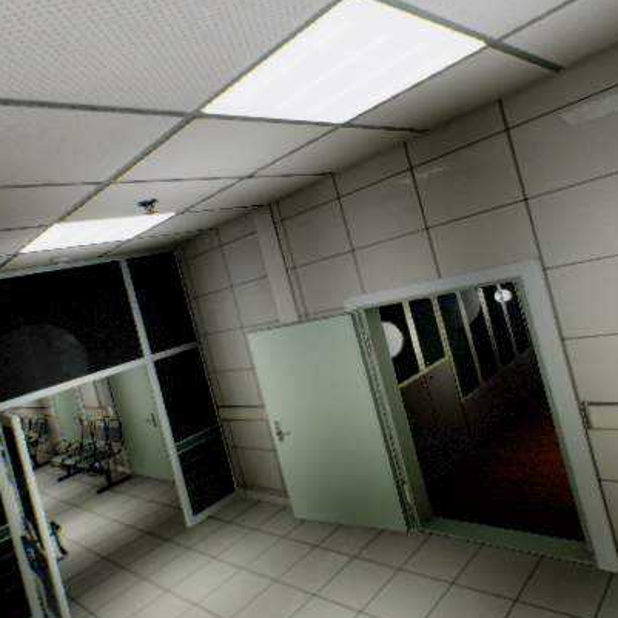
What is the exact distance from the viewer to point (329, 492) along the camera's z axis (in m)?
5.11

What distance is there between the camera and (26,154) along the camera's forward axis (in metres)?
2.24

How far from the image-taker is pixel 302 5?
149cm

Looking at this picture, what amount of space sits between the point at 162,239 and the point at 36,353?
168cm

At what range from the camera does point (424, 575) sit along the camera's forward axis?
156 inches

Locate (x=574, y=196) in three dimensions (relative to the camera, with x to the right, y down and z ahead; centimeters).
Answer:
(169, -72, 293)

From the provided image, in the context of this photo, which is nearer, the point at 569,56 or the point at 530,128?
the point at 569,56

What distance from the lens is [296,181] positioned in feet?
13.7

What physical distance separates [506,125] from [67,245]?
3842mm

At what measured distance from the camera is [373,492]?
4.72m

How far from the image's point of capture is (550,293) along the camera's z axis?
319cm

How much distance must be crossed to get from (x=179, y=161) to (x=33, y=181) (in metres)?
0.73

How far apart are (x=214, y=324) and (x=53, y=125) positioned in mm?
4334

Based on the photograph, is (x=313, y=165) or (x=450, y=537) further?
(x=450, y=537)

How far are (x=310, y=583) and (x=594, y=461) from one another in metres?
2.51

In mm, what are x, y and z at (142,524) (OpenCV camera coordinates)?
(-2040, 2662, 6711)

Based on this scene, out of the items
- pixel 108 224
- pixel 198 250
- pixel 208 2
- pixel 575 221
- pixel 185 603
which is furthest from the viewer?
pixel 198 250

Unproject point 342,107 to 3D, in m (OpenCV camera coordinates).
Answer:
(0.19, -1.09, 2.54)

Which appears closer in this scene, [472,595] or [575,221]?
[575,221]

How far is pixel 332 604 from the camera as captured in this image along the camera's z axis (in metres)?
3.99

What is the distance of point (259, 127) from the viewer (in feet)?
8.42

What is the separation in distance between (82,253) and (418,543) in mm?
4244

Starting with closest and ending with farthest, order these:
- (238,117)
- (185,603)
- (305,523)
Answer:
(238,117), (185,603), (305,523)
